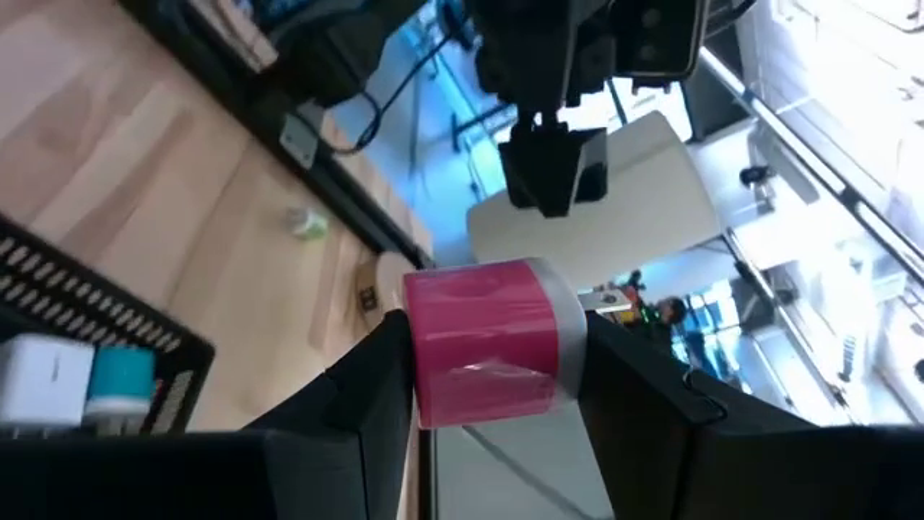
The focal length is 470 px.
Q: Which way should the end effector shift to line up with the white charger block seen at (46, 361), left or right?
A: Left!
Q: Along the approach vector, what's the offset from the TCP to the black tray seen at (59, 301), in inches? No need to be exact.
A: The black tray seen at (59, 301): 6 in.
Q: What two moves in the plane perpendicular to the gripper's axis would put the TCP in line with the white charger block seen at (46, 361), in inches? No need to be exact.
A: It's 9 in left and 3 in down.
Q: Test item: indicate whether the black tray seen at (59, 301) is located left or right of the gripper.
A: Looks like left.
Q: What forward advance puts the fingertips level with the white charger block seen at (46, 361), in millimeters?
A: About 120 mm along the axis.
